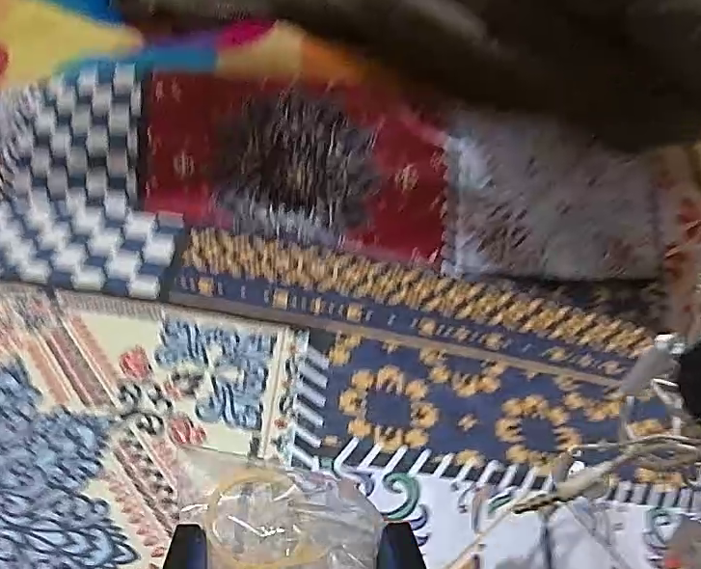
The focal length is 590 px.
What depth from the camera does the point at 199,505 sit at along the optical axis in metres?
0.12

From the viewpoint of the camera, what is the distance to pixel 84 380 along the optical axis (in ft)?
0.75

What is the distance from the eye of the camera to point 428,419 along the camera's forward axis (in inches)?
9.79

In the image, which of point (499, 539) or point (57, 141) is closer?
point (499, 539)

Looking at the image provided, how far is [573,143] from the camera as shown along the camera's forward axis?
15.06 inches

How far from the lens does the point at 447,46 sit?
0.35m

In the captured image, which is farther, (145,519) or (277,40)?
(277,40)

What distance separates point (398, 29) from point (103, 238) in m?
0.22

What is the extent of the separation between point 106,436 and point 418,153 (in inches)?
10.22

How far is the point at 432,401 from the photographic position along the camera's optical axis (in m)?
0.26

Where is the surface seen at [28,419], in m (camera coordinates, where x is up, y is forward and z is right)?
(-0.051, 0.209, -0.130)

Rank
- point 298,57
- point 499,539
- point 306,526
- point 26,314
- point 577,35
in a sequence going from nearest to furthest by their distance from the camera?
point 306,526
point 499,539
point 26,314
point 577,35
point 298,57

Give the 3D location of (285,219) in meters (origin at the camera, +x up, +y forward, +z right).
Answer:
(0.044, 0.391, -0.042)

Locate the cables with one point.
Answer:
(679,437)

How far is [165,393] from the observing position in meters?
0.23

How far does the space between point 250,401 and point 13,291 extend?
13.2 centimetres

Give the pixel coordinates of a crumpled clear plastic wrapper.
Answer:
(286, 544)

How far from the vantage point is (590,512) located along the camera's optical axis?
0.758 feet

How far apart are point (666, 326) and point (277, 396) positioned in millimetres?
290
